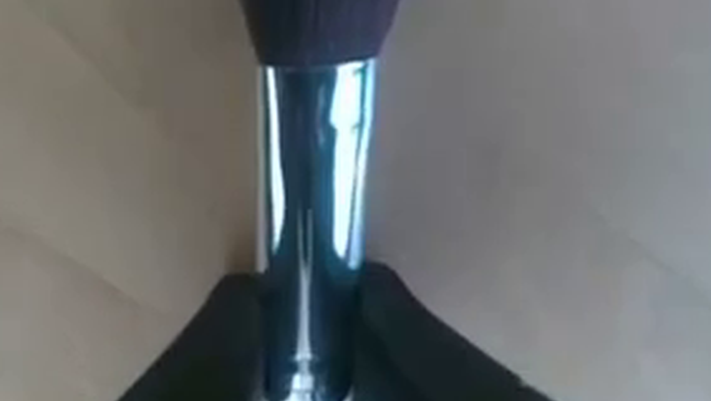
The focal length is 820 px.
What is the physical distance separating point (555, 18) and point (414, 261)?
3.3cm

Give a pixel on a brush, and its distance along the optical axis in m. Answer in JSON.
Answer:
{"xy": [313, 49], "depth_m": 0.084}

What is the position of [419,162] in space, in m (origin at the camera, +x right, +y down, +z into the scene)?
(0.007, -0.004, 0.097)

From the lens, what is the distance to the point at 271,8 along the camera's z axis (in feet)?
0.270

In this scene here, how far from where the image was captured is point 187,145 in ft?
0.304

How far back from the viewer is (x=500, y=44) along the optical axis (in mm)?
92

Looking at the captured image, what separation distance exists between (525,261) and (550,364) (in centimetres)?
1.7

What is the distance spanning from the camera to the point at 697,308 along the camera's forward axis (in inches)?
4.35

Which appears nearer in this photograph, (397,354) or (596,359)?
(397,354)

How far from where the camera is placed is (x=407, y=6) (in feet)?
0.288

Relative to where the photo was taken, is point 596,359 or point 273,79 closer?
point 273,79

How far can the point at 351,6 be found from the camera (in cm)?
8.3

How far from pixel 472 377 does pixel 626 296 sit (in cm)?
3.7

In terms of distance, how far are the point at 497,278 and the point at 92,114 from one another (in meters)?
0.054

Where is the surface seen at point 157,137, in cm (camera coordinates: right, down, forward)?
(-2.3, -0.7, 9.2)

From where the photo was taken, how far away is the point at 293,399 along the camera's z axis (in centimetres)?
10.1

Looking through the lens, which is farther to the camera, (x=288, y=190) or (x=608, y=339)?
(x=608, y=339)

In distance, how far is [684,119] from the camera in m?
0.099
